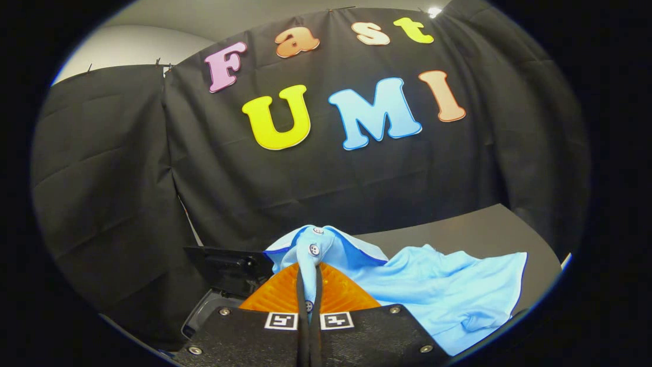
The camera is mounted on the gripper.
How far from the camera would you say the washer seen at x=226, y=271 is in centimeters? Answer in a sentence. The camera is separated from the washer seen at x=226, y=271 by 40.0cm.
Out of pixel x=223, y=267 and pixel x=342, y=105, which one is the farther away? Answer in a sentence. Between pixel x=223, y=267 and pixel x=342, y=105, the more distant from the lens is pixel x=342, y=105.
How far from the camera would you say pixel x=342, y=208 is in centimeters? Answer in a sentence. The camera sees pixel x=342, y=208 at a depth of 88.4cm.
Guess how far pixel x=253, y=265 is from the lens. Measure in centimeters. Answer in a sentence. Looking through the camera, pixel x=253, y=265 is about 37.9cm away.
distance camera pixel x=429, y=149
Measure in centimeters. Answer in a sentence. The estimated depth of pixel x=429, y=149 from the camera is 76.1cm.
Roughly how far is pixel x=223, y=267 from the washer seen at x=226, y=271 in the actual scene in centimeters? Answer in a sentence. Taking depth into account, pixel x=223, y=267 and the washer seen at x=226, y=271 are 1.6cm apart.
What depth would a depth sensor at the camera report for pixel x=202, y=101 in centimeters? Answer in a sentence. By my estimate, pixel x=202, y=101 is 78.6cm from the camera.
